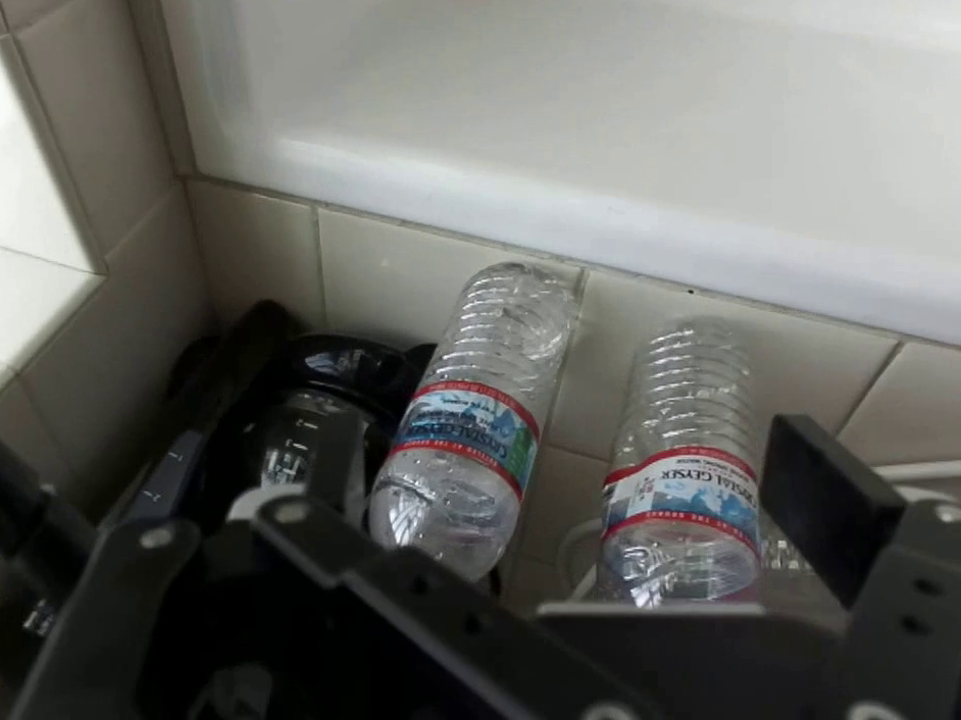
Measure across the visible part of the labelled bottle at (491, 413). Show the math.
Physical size ≈ 6.1 cm
Endpoints: (419, 384), (542, 434)
Size in the image = √((542 - 419)² + (434 - 384)²) = 133 px
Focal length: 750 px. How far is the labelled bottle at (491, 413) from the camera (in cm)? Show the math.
Distance from the camera = focal length × physical size / size in the image = 750 × 6.1 / 133 = 34.4 cm
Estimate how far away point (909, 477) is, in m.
0.400
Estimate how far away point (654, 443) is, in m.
0.340
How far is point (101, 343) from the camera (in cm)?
40.5
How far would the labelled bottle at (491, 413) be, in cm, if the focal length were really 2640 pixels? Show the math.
Distance from the camera = focal length × physical size / size in the image = 2640 × 6.1 / 133 = 121.1 cm
